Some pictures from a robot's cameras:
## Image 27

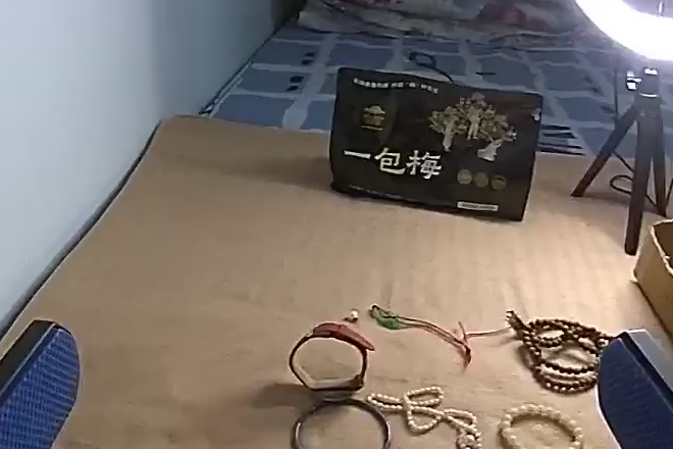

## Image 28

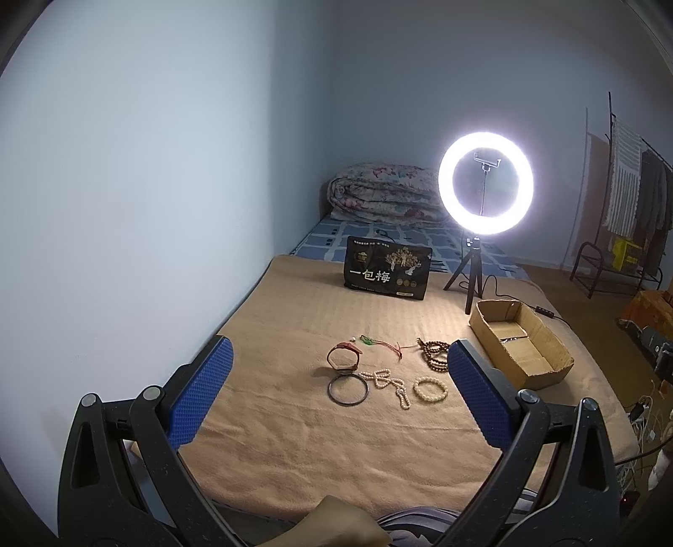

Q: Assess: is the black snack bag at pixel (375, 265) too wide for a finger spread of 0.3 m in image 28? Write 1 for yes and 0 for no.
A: 0
